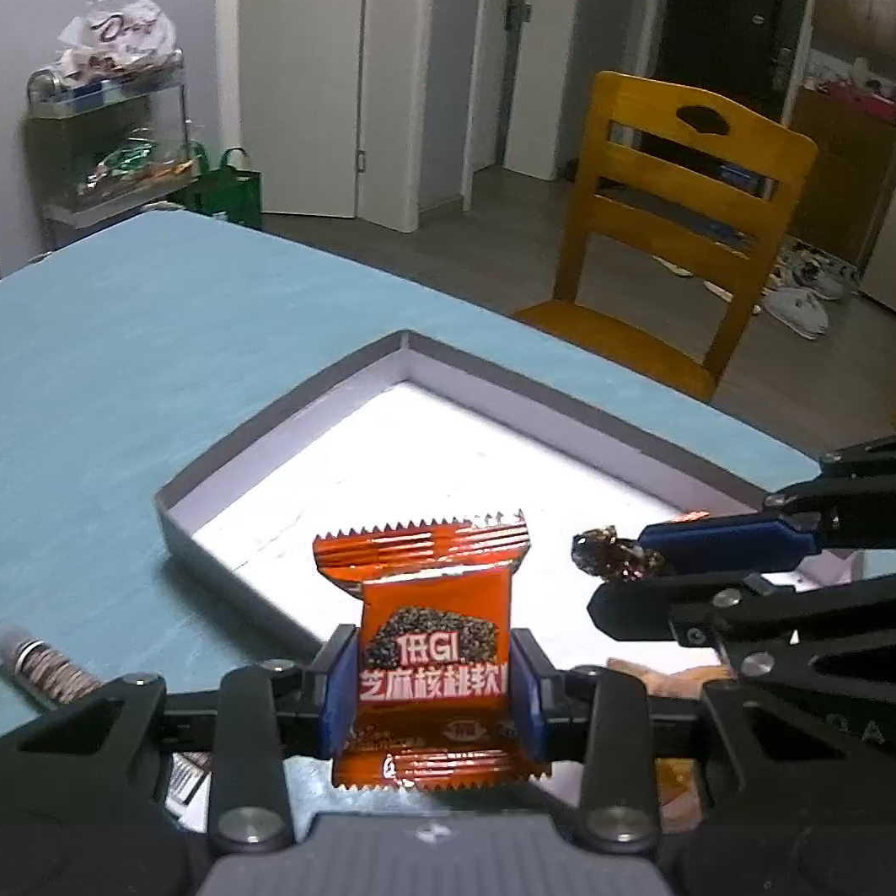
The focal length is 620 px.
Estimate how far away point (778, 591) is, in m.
0.124
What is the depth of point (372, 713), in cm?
13.9
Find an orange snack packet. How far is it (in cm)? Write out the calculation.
Location: (431, 721)
Edges: (419, 524), (441, 788)
Apparent size = sqrt((441 - 419)^2 + (788 - 524)^2) = 265 px
Real size ≈ 6.5 cm
Depth = focal length * real size / apparent size = 620 * 6.5 / 265 = 15.2 cm
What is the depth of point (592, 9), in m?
2.512
